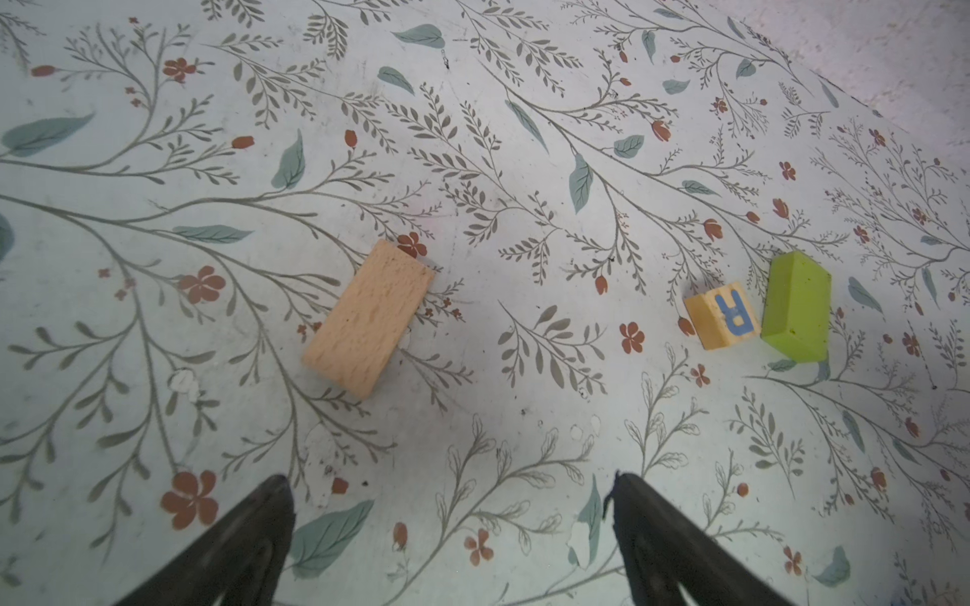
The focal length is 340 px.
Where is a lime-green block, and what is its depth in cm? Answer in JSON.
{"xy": [799, 283], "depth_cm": 21.2}
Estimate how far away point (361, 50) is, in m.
0.198
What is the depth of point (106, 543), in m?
0.114
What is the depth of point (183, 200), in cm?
15.1
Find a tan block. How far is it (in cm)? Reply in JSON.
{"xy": [348, 352], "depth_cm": 13.6}
